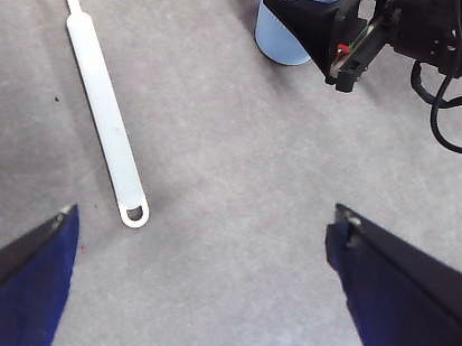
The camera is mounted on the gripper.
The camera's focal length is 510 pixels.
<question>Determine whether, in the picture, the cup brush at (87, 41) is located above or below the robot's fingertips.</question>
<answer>above</answer>
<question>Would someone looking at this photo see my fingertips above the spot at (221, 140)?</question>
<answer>no</answer>
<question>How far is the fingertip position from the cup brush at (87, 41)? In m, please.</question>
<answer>0.285 meters</answer>
